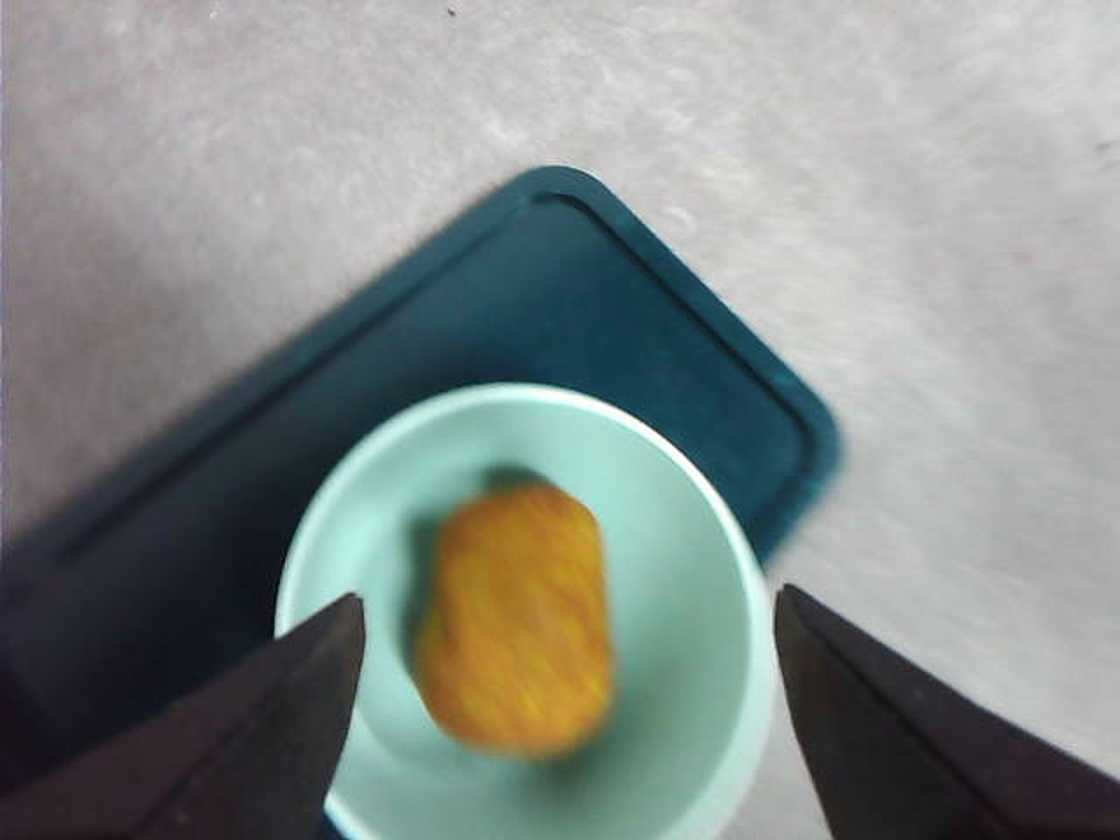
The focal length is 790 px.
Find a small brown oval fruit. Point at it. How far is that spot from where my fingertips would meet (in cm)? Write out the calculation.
Where the fingertips would meet: pixel (579, 611), depth ≈ 12.3 cm
Small brown oval fruit: pixel (515, 660), depth ≈ 20.3 cm
Forward = object depth − fingertip depth = 20.3 − 12.3 = 8.0 cm
Right of the fingertips ≈ -1.6 cm
Down from the fingertips ≈ 3.2 cm
Straight-line distance = √(forward² + right² + down²) = √(8.0² + (-1.6)² + 3.2²) = 8.8 cm
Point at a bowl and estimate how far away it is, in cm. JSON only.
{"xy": [667, 770], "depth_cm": 20.6}
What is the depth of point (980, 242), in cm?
36.0
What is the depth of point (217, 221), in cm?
27.6
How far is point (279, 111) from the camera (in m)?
0.30
